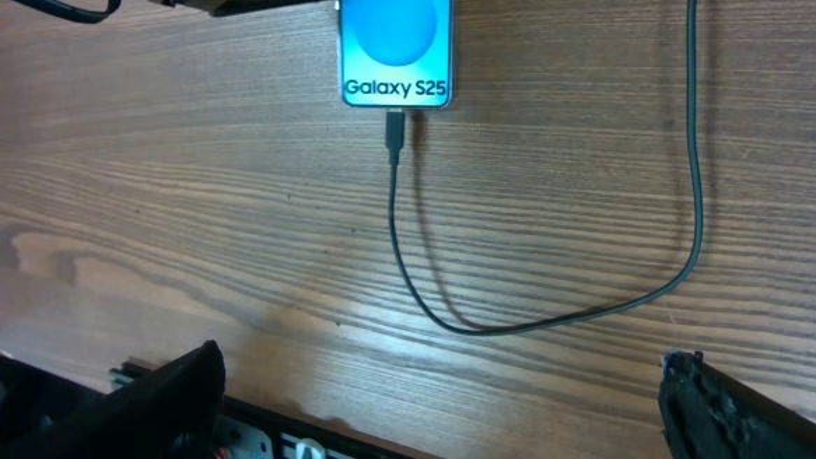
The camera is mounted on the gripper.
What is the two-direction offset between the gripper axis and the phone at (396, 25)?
1.1 in left, 2.2 in up
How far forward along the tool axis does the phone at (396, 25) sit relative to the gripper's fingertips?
about 8.5 in
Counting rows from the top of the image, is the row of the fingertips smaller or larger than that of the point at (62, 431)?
smaller
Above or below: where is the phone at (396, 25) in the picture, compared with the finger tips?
above
